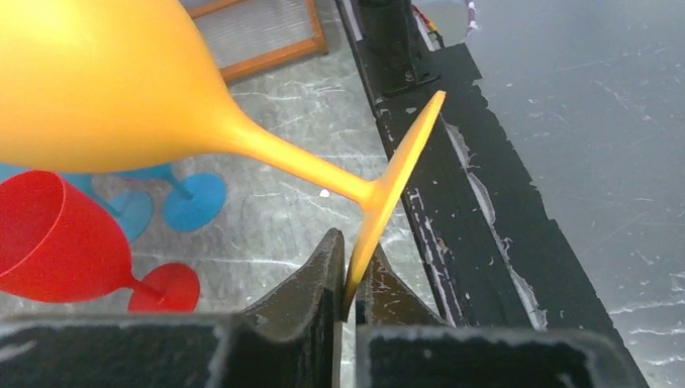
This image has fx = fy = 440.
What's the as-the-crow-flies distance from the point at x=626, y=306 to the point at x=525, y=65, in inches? roughly 10.9in
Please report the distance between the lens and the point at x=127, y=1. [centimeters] The camera is 11.6cm from the point at x=127, y=1.
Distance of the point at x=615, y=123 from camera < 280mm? Nope
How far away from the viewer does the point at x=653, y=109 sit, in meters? It's about 0.399m away.
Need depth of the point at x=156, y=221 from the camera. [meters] The camera is 0.490m from the point at x=156, y=221.
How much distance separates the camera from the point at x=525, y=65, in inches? It's roughly 18.5in from the lens.
